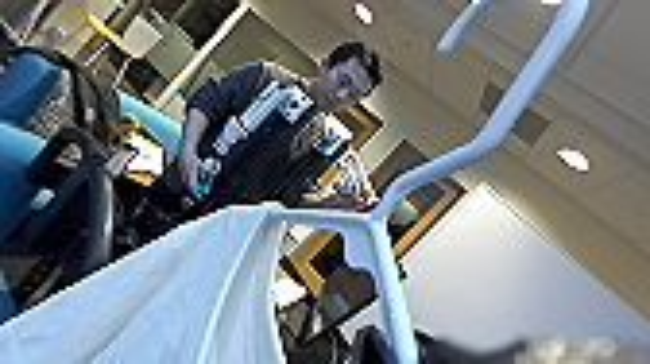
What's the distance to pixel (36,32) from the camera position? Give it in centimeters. 306.0 centimetres.
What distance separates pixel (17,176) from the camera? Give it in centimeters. 84.7 centimetres.
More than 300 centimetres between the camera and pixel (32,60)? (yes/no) No.
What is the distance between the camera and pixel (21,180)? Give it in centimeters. 85.5 centimetres.
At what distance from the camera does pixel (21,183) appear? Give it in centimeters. 85.8 centimetres.
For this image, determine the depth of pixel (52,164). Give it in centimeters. 82.6 centimetres.
